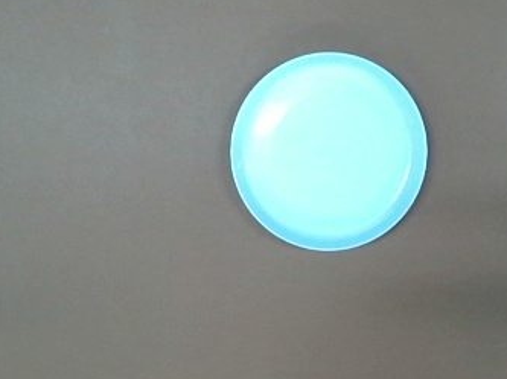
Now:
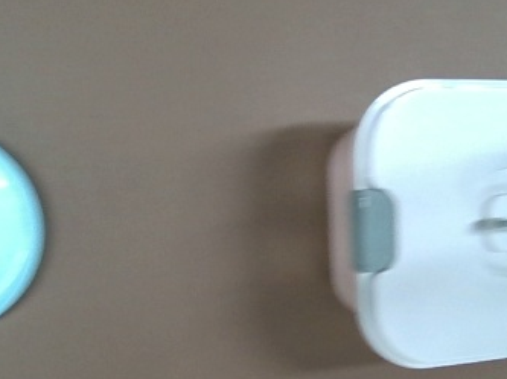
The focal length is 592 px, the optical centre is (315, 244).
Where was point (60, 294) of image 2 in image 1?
[423, 233]
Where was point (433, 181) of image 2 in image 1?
out of view
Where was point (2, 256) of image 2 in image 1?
[385, 188]
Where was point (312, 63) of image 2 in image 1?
out of view
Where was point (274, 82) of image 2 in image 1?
out of view
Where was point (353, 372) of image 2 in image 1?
out of view
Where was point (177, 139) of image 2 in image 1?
out of view
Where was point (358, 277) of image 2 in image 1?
out of view
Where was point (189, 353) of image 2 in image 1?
out of view
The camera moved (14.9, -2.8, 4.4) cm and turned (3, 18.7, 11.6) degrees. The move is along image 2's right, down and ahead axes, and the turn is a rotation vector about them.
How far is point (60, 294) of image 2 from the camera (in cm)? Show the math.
In image 1: (423, 233)
Lens distortion: small
Without the rotation = (423, 233) rotated by (-3, -18.7, -11.6) degrees = (228, 262)
Disparity in x = 228 − 60 = 168 px
Pixels from centre = 228 − 315 = -87 px
Depth = (focal length × move right − pixels from centre × move ahead) ÷ disparity = (592 × 14.9 − (-87) × 4.4) ÷ 168 = (8820.8 − (-382.8)) ÷ 168 = 9203.6 ÷ 168 = 54.8 cm
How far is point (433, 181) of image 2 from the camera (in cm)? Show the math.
In image 1: out of view, so can't triangulate
Estimated depth ≈ 47.6 cm
